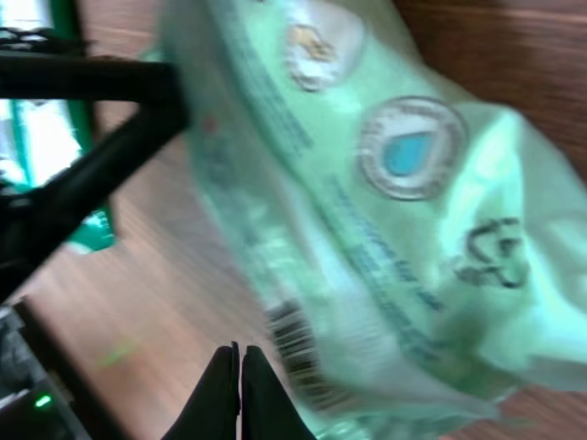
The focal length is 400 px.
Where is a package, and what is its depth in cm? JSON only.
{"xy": [429, 248], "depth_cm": 7.6}
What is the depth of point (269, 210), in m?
0.096
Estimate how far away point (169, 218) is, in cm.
16.6
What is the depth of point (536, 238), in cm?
6.6
